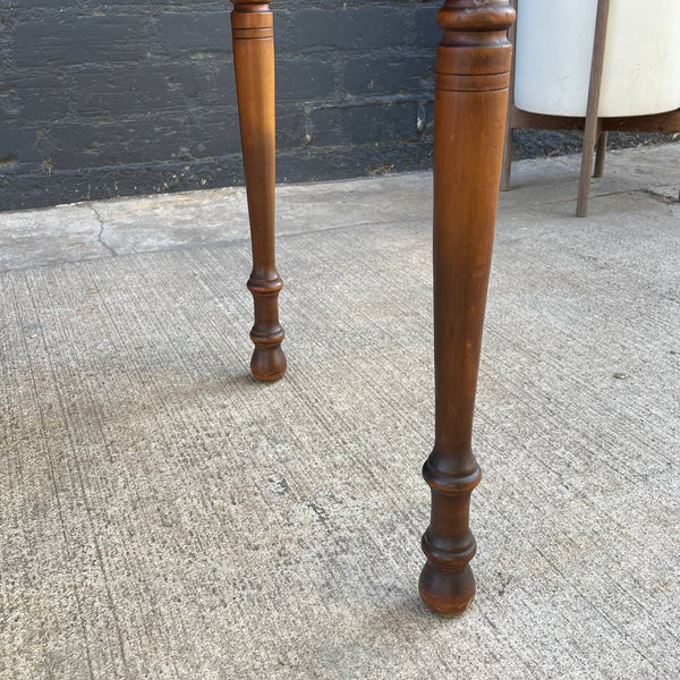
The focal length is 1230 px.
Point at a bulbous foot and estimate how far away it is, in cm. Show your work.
Location: (447, 589)
Opposite edges: (418, 583), (474, 596)
Apparent size = sqrt((474 - 418)**2 + (596 - 583)**2) = 57 px
Physical size ~ 4.0 cm
Distance = focal length * physical size / apparent size = 1230 * 4.0 / 57 = 86.3 cm
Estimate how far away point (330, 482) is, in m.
1.022
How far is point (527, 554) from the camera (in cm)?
92.6
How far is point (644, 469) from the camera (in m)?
1.029
